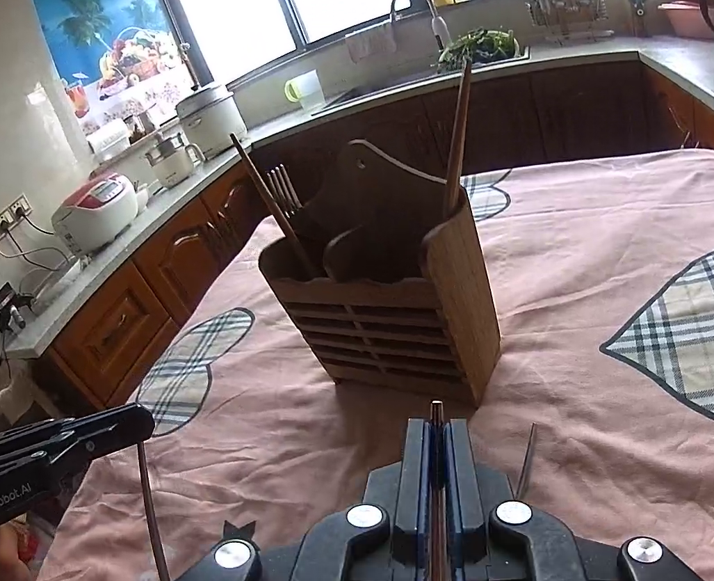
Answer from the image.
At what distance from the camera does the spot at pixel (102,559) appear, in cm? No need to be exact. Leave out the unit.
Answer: 31
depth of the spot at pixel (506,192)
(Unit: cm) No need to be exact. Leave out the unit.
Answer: 54
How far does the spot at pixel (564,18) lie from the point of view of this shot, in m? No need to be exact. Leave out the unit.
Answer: 1.23
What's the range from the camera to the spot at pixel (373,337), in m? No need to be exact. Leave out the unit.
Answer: 0.31
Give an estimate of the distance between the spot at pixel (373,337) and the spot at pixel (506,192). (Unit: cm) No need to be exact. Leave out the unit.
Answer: 35
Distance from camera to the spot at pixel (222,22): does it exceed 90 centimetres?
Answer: Yes.
